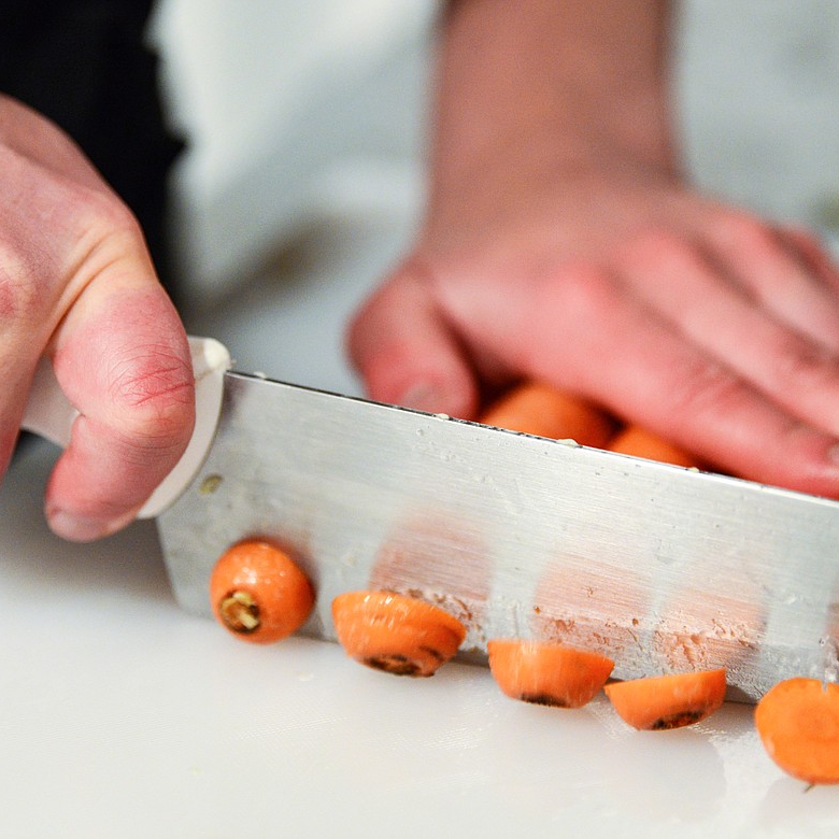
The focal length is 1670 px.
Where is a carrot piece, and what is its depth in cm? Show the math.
Pixel: (395, 631)
Edges: (333, 616), (458, 648)
Size in pixels = sqrt((458 - 333)**2 + (648 - 616)**2) = 129 px
Real size ~ 2.5 cm
Distance from the camera = focal length * real size / size in pixels = 1670 * 2.5 / 129 = 32.4 cm
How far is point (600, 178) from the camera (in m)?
0.45
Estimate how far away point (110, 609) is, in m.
0.36
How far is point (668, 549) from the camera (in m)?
0.32
